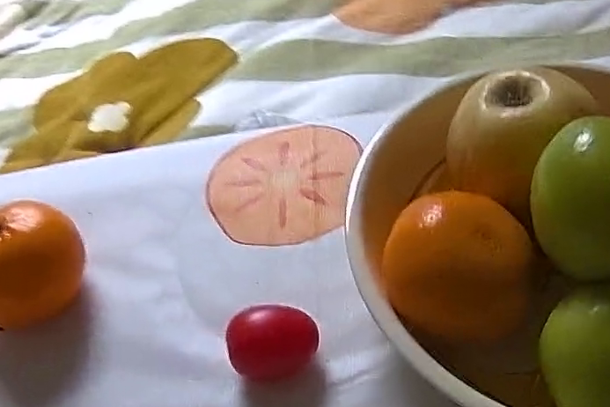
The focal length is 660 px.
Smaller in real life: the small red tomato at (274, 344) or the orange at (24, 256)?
the small red tomato
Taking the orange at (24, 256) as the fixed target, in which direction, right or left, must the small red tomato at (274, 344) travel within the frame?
left
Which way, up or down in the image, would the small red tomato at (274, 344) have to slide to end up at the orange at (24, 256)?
up
